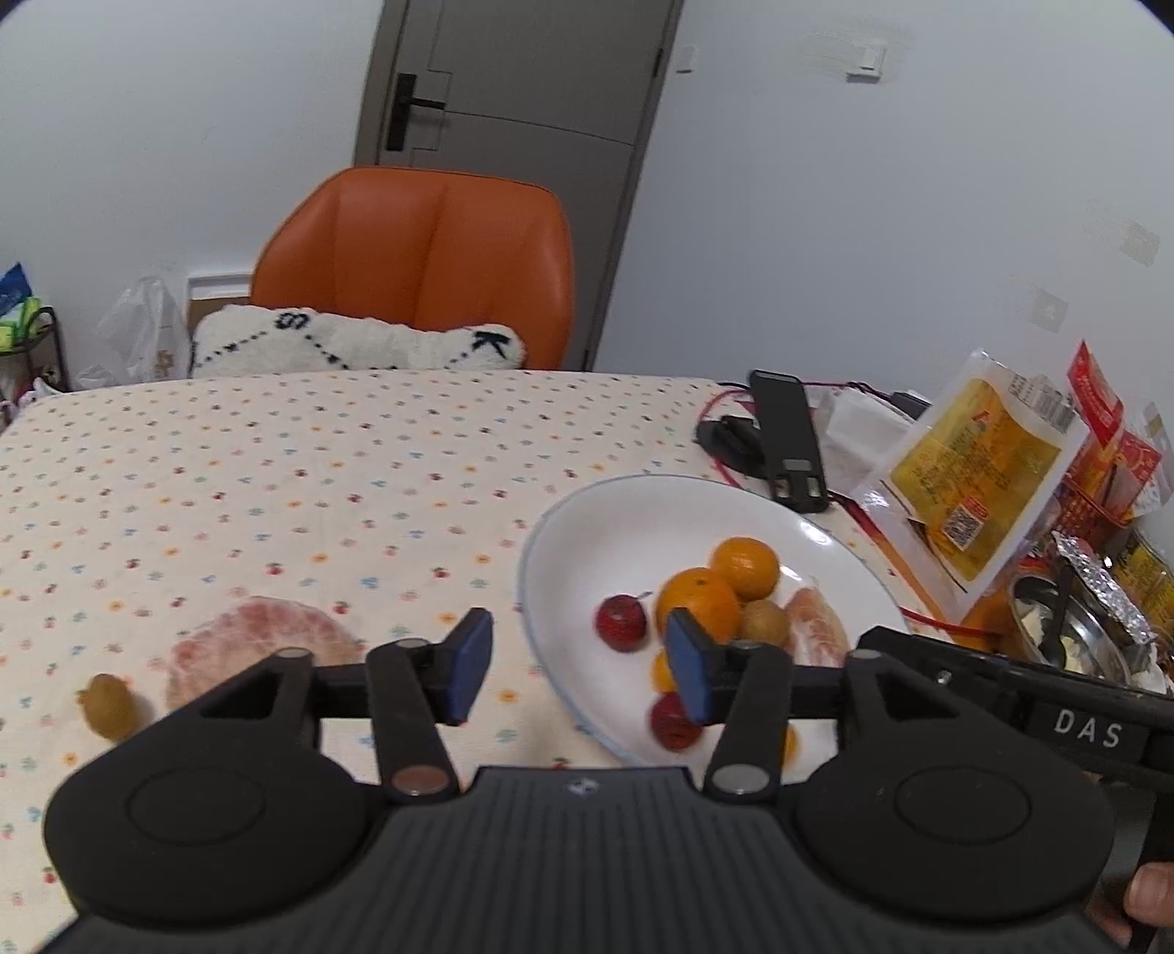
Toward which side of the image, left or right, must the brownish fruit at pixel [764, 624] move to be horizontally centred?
Left
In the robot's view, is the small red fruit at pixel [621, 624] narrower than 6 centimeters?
Yes
